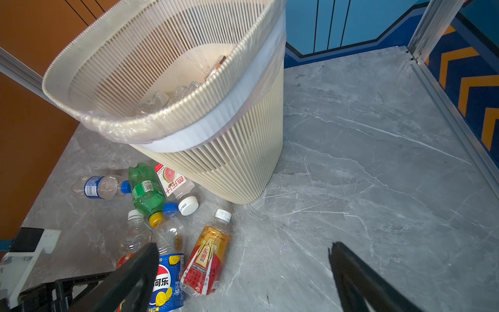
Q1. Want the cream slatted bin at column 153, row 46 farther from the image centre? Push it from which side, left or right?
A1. right

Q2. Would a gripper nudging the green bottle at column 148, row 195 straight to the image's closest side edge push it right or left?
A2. left

